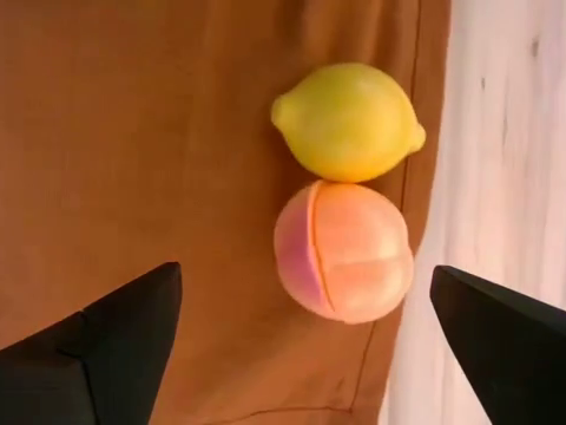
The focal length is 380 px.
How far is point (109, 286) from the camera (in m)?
0.16
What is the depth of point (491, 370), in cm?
8.5
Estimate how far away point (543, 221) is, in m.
0.19
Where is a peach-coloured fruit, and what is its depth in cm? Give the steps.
Location: (343, 266)
Edges: (274, 246), (412, 260)
Size in pixels = √((412 - 274)² + (260 - 246)²) = 139 px
True size ≈ 5.3 cm
Depth = focal length × true size / size in pixels = 380 × 5.3 / 139 = 14.5 cm
